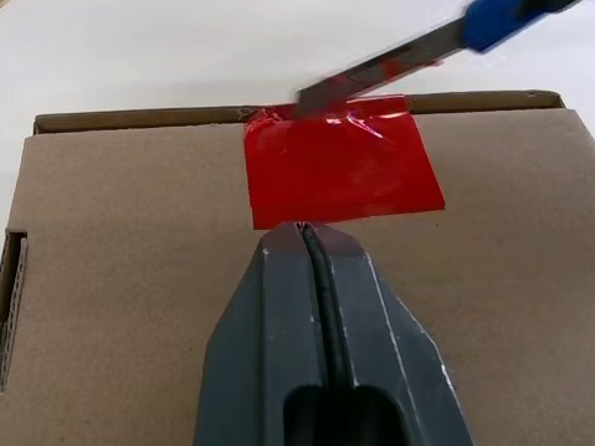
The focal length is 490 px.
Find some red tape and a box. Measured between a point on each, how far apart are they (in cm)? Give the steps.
Red tape: at (354, 163), depth ≈ 12.0 cm
Box: at (533, 281), depth ≈ 10.6 cm
Difference in the image plane ≈ 4.5 cm
Depth difference = 12.0 - 10.6 = 1.4 cm
Distance = sqrt(difference in the image plane^2 + depth difference^2) = sqrt(4.5^2 + 1.4^2) = 4.7 cm
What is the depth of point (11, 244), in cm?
10.2
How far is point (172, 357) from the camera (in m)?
0.091
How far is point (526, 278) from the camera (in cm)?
10.6
